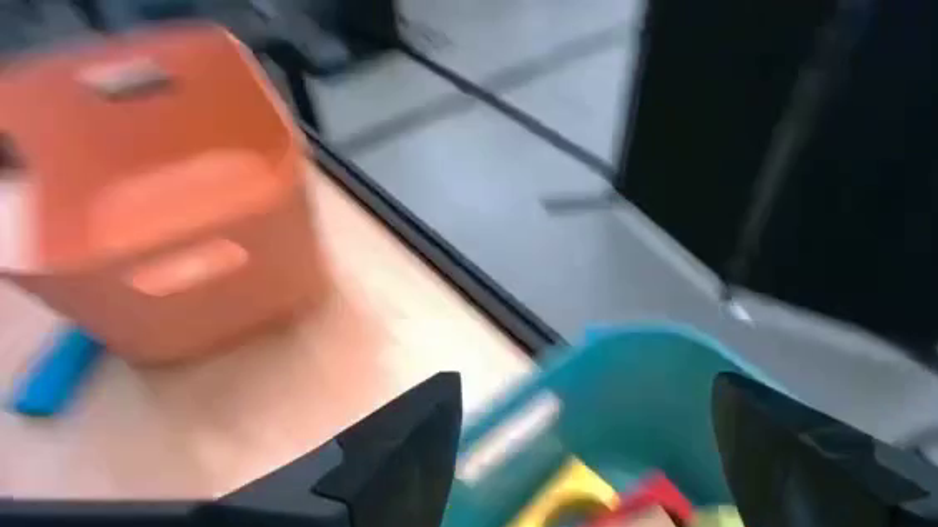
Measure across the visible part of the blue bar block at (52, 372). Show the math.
Real size ≈ 3.2 cm
Opposite edges: (39, 360), (75, 392)
Apparent size = √((75 - 39)² + (392 - 360)²) = 48 px
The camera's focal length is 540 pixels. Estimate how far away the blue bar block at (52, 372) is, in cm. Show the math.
Distance = focal length · real size / apparent size = 540 · 3.2 / 48 = 36.0 cm
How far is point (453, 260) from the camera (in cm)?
42.5
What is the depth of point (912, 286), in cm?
122.8
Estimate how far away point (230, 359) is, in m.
0.384
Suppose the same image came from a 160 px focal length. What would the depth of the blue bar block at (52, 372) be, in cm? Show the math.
Distance = focal length · real size / apparent size = 160 · 3.2 / 48 = 10.7 cm
